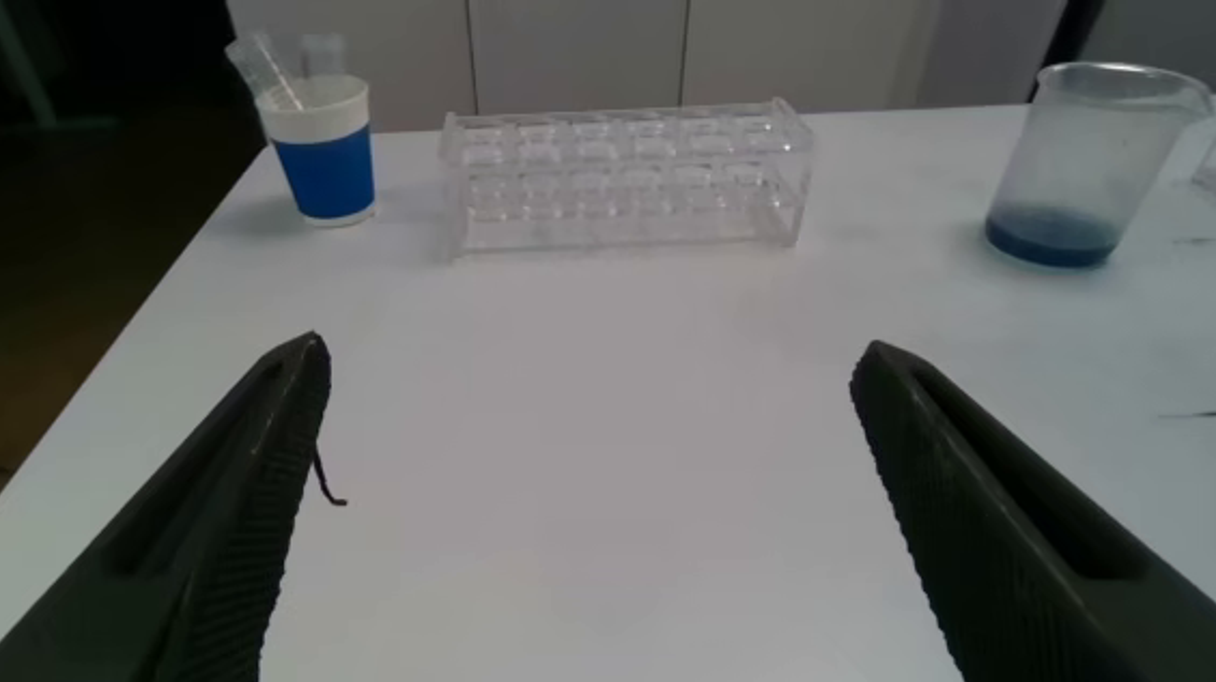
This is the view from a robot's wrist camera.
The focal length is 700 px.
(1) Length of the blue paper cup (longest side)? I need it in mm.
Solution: 104 millimeters.
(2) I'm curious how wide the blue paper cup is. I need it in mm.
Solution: 63 millimeters.
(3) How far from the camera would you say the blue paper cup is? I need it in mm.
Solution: 473 millimeters.
